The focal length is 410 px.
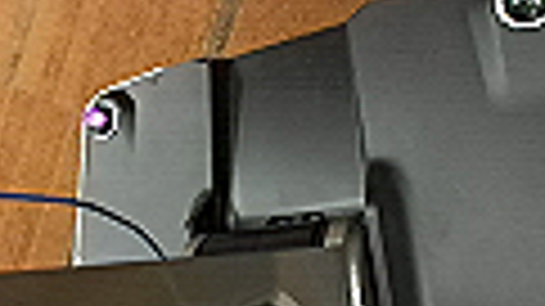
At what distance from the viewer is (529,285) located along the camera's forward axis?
336 mm

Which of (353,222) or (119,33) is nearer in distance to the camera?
(353,222)

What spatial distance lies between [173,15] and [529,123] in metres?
0.764

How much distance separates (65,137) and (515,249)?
1031mm

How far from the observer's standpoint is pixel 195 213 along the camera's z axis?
48.3 cm

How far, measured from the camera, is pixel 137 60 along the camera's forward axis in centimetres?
95.7

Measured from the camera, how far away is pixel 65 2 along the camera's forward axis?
3.511 ft

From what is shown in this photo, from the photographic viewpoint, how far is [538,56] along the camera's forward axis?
0.361 meters

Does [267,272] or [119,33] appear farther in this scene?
[119,33]

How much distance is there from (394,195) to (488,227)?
0.291 ft

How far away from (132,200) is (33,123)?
2.356 ft

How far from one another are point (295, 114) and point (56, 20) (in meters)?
0.863

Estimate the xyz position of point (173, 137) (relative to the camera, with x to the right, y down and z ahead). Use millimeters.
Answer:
(-125, -20, 531)

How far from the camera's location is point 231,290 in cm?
20.6

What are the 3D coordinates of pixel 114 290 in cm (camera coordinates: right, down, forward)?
(-6.0, 5.2, 15.9)

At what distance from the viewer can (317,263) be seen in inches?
11.74

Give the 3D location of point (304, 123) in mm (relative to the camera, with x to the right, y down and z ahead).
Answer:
(38, -35, 490)

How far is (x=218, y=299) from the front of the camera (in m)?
0.196

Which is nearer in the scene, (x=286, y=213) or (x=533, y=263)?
(x=533, y=263)

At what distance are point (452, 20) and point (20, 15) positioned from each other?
3.714 ft

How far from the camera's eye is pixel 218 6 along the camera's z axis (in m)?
0.862

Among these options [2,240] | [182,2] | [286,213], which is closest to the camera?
[286,213]

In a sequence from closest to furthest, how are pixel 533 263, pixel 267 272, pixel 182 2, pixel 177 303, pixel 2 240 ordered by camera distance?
pixel 177 303 → pixel 267 272 → pixel 533 263 → pixel 182 2 → pixel 2 240
